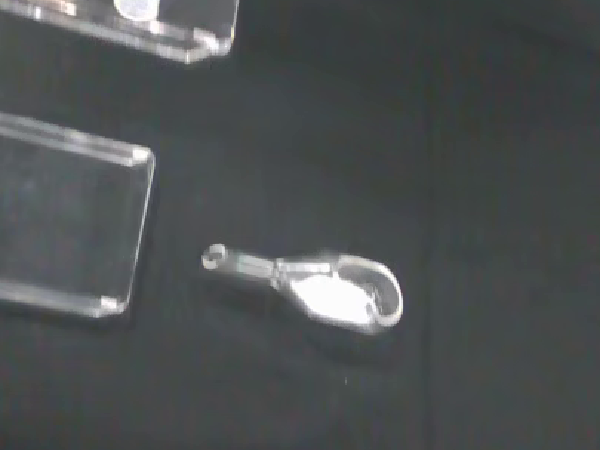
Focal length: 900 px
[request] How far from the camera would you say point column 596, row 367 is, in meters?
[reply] Its depth is about 0.513 meters.
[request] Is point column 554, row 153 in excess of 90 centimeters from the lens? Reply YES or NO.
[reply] NO
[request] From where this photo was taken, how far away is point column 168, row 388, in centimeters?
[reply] I'd say 42.0 centimeters.
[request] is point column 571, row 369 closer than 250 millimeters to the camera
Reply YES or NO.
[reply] NO
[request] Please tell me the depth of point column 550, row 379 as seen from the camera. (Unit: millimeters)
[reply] I'd estimate 498 millimeters.
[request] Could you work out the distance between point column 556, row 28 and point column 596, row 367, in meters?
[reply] 0.266 meters or so.
